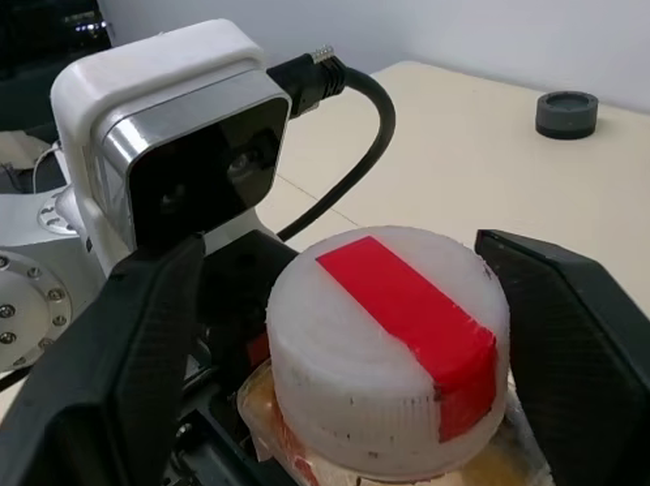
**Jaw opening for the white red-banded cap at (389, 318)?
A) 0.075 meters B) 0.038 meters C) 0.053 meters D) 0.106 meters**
B) 0.038 meters

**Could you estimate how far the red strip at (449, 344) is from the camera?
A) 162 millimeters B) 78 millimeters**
B) 78 millimeters

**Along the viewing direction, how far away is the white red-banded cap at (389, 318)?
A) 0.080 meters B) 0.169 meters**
A) 0.080 meters

